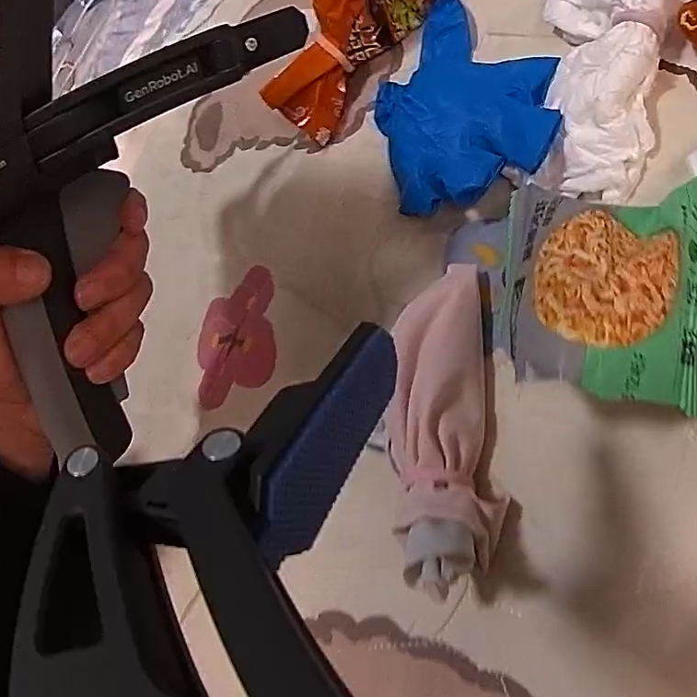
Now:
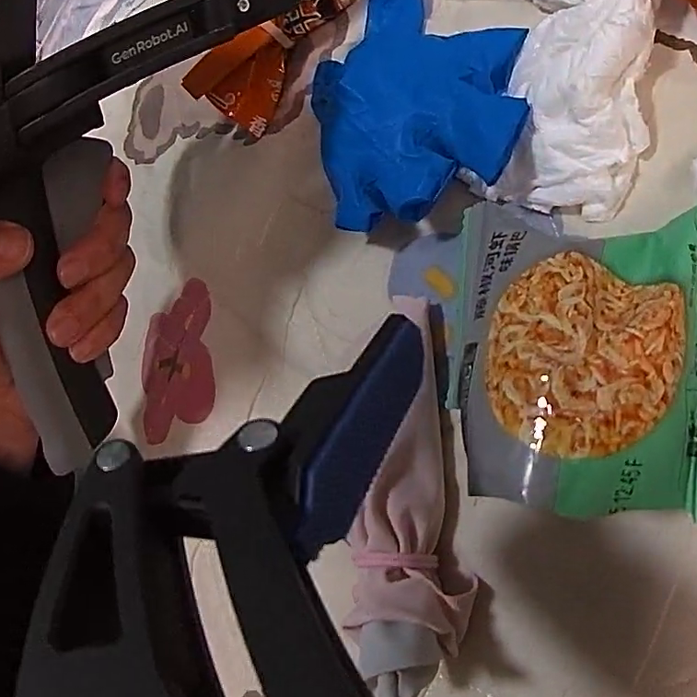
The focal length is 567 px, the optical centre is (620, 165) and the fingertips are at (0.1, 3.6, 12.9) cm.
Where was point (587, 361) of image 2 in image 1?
[607, 278]
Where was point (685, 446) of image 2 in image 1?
[679, 354]
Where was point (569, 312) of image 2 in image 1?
[594, 248]
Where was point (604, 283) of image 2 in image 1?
[619, 232]
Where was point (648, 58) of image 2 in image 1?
[654, 79]
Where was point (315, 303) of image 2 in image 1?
[376, 278]
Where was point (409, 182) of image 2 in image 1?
[465, 174]
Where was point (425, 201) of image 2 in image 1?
[479, 187]
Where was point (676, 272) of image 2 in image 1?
[672, 222]
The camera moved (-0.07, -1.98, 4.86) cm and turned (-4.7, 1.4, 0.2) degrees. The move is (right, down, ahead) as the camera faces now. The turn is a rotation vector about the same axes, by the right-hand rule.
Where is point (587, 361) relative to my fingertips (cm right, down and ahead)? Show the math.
Match in image 1: (607, 278)
Lens distortion: small
With the camera's turn undone = (607, 278) rotated by (4.7, -1.4, -0.2) degrees = (594, 230)
Parallax in y = 230 - 361 = -131 px
Pixels from centre = 230 - 165 = 65 px
Depth = (focal length * move down - pixels from centre * move ahead) / parallax = (567 * (-1.98) - 65 * 4.86) / (-131) = (-1122.66 - 315.9) / (-131) = -1438.56 / (-131) = 11.0 cm
Right of the camera: about -0.7 cm
Down from the camera: about 4.0 cm
Offset = (right, down, depth) - fingertips = (-0.7, 4.0, 11.0) - (0.1, 3.6, 12.9) = (-0.8, 0.4, -1.9) cm
Between the fingers? yes
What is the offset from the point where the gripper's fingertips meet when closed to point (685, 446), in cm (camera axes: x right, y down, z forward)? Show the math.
Match in image 1: (679, 354)
Lens distortion: too large to triangulate
Depth: about 11.0 cm
Right of the camera: about 1.4 cm
Down from the camera: about 6.0 cm
Offset = (right, down, depth) - fingertips = (1.4, 6.0, 11.0) - (0.1, 3.6, 12.9) = (1.3, 2.4, -1.9) cm
Between the fingers? maybe
